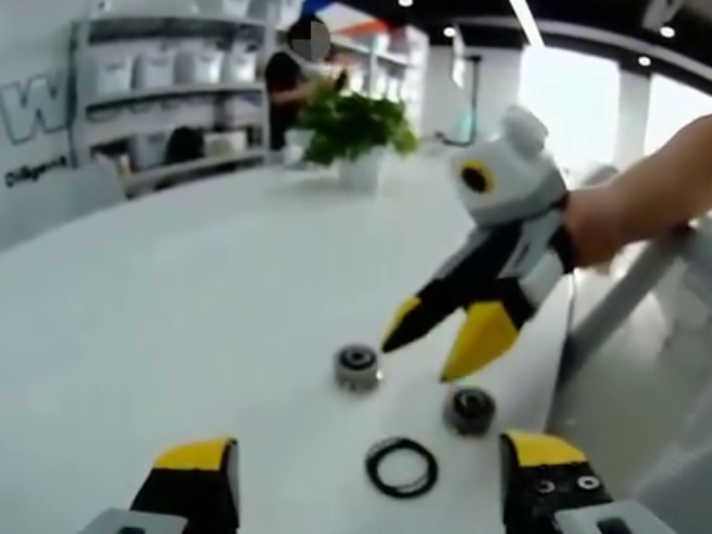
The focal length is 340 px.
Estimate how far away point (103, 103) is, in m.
1.333
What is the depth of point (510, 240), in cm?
23.2
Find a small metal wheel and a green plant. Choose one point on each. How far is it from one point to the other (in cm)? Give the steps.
Small metal wheel: at (357, 362), depth: about 27.4 cm
Green plant: at (354, 124), depth: about 81.8 cm
Offset across the image: about 49.0 cm
Depth offset = 81.8 - 27.4 = 54.4 cm
Total distance = sqrt(offset across the image^2 + depth offset^2) = sqrt(49.0^2 + 54.4^2) = 73.2 cm
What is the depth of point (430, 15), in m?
3.685
